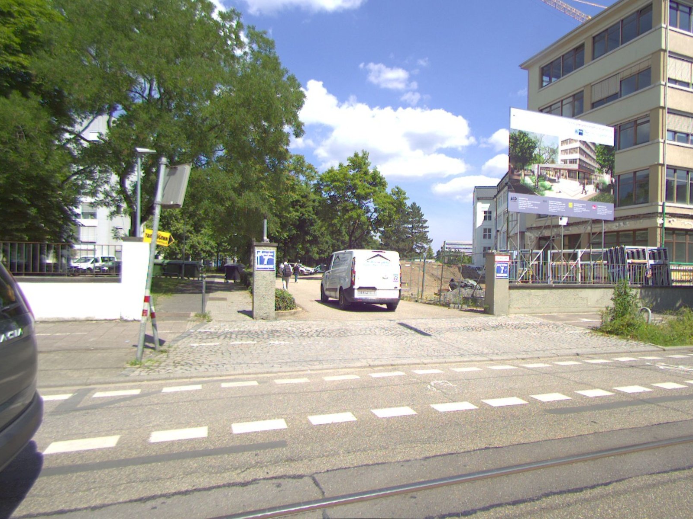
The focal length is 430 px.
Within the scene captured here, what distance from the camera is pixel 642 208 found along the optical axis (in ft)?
95.9

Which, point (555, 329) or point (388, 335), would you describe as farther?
point (555, 329)

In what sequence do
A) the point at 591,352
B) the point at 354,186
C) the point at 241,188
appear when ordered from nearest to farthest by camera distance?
the point at 591,352, the point at 241,188, the point at 354,186

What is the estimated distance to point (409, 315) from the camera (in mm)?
12441

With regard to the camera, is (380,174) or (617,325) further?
(380,174)

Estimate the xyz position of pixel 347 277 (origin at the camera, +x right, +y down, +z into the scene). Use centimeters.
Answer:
(4, 54, 1366)

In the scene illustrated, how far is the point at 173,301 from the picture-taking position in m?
13.7

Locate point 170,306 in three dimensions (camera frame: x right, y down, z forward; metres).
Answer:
(-4.95, 1.29, 12.32)

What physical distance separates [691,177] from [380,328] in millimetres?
37963

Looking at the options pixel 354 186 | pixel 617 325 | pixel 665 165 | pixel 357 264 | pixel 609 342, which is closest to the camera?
pixel 609 342

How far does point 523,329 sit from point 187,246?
149 feet

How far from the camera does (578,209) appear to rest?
50.8 ft

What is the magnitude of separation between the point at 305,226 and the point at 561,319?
1610 inches

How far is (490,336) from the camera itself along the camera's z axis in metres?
9.50

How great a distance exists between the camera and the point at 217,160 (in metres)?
20.1

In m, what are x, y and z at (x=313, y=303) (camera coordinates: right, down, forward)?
(-1.11, 1.48, 14.83)

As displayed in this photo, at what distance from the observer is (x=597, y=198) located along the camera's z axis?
15.8 metres

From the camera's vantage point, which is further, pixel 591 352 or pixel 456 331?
pixel 456 331

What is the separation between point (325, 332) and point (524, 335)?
4.65m

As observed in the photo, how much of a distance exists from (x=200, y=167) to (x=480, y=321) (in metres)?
10.9

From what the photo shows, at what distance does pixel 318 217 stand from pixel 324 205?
12.2 feet

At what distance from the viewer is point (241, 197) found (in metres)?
17.9

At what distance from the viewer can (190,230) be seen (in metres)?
50.5
